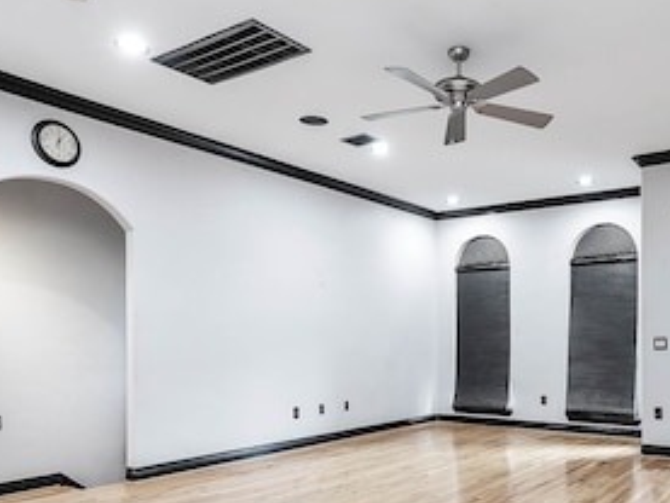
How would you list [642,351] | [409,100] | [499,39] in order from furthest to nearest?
[642,351] > [409,100] > [499,39]

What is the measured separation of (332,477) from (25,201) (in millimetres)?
3669

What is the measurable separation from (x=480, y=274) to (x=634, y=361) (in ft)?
7.96

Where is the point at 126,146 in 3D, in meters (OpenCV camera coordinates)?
(-1.63, -0.80, 6.03)

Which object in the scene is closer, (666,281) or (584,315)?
(666,281)

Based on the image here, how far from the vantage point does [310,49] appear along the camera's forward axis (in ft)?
15.0

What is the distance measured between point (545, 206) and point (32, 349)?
584 cm

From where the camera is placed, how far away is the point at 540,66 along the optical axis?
14.9 ft

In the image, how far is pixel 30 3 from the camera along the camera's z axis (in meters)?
4.25

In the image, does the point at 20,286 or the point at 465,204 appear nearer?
the point at 20,286

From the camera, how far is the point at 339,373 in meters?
7.74

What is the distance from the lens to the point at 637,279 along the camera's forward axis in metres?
7.46

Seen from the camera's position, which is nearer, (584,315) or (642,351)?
(642,351)

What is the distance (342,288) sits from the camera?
7.89 m

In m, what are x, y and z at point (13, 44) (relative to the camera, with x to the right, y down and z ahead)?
(-1.93, -1.23, 4.80)

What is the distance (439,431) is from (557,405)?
1.54 metres

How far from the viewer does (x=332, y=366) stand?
7662mm

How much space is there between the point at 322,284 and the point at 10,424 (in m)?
3.24

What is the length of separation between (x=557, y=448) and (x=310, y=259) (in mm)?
3390

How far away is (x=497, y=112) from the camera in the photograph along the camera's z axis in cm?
424

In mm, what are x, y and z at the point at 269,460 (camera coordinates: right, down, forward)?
(-602, 2051, 6449)

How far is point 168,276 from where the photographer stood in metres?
6.15

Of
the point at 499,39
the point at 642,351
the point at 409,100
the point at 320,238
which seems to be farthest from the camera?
the point at 320,238
